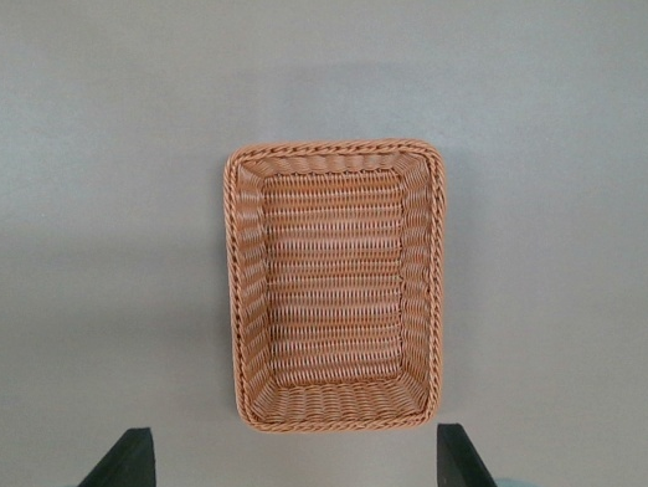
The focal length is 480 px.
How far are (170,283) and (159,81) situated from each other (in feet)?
0.815

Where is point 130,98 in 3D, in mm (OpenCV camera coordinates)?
(-233, -174, 586)

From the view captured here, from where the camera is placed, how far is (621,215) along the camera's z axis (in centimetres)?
59.8

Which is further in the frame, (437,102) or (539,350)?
(539,350)

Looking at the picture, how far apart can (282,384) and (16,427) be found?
1.209ft

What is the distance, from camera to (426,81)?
0.579 metres

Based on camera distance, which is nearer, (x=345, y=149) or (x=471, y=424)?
(x=345, y=149)

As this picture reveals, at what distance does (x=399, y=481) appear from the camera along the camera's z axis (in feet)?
2.111

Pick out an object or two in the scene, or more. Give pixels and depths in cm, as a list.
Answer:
- basket (335, 288): 61.1 cm

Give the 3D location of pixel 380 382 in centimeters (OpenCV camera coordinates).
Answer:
(7.4, 18.1, 62.1)

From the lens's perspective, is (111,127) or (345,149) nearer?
(345,149)

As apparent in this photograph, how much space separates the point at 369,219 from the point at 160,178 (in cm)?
26.3

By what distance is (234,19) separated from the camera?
0.572m

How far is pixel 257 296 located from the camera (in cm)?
59.4

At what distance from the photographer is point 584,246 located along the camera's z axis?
0.603 m

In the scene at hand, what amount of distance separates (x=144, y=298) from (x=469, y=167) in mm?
443

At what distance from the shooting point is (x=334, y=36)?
57.4 cm

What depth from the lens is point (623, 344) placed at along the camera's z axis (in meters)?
0.619
